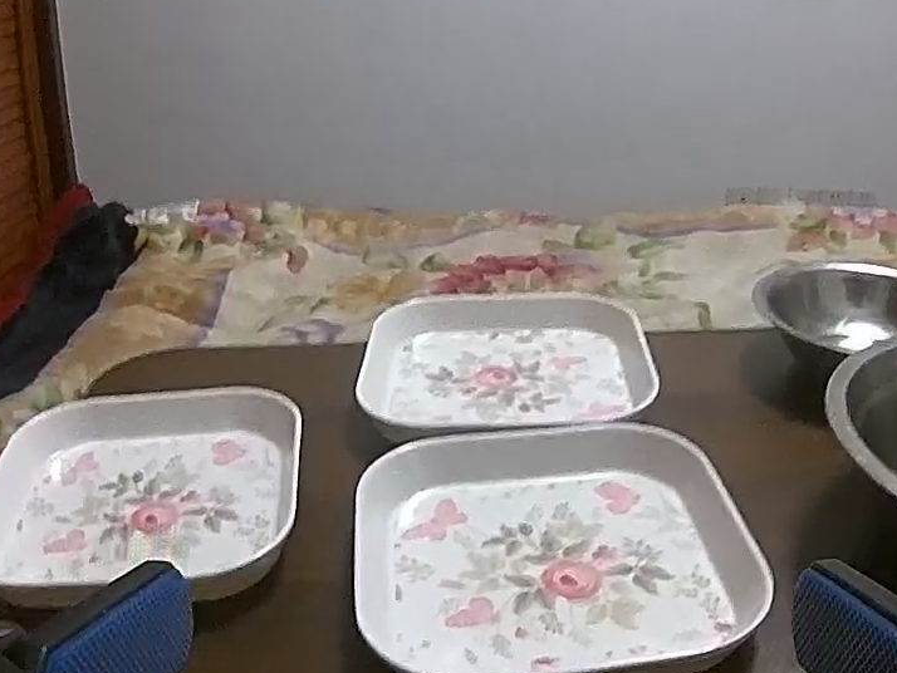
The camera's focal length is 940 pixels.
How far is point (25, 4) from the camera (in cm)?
117.3
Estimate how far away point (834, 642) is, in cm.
11.2
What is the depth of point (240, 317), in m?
1.233
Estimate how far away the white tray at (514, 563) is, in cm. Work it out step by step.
Actual size: about 15.3 cm
Edge pixels: (354, 575), (756, 546)
Size in pixels = sqrt((756 - 354)^2 + (575 - 546)^2) = 403 px
Depth = focal length * actual size / size in pixels = 940 * 15.3 / 403 = 35.7 cm
